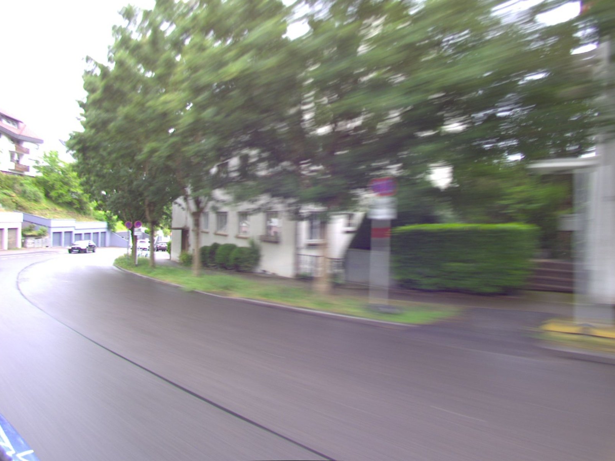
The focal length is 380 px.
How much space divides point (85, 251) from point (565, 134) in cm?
4644

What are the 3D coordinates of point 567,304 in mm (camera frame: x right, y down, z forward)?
(5883, 1627, 8856)

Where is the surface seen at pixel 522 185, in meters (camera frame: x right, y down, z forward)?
(8.12, -1.64, 14.67)

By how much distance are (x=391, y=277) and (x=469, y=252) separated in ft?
9.02

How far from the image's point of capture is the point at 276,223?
18663mm

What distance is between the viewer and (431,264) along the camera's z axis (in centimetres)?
1092

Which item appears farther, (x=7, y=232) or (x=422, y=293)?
(x=7, y=232)

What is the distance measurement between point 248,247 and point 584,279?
45.0 feet

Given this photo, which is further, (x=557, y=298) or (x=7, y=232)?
(x=7, y=232)

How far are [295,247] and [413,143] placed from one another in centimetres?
849

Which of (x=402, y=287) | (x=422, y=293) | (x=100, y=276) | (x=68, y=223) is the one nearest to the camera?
(x=422, y=293)

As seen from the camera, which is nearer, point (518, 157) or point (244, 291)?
point (518, 157)

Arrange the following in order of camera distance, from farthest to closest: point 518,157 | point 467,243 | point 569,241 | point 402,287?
point 569,241, point 402,287, point 467,243, point 518,157

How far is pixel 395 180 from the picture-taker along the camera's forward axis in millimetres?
8596

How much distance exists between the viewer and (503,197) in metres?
9.25

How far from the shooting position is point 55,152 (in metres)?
60.4

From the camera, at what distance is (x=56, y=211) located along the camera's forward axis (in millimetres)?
58913

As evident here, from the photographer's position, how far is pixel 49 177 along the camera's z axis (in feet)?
197

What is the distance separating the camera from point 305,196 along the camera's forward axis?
11.5 metres

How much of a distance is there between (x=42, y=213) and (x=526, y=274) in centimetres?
6277

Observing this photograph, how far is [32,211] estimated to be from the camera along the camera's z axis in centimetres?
5279

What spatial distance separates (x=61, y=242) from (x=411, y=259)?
58.6m

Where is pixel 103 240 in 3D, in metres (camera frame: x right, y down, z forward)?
(-37.46, 1.79, 69.42)
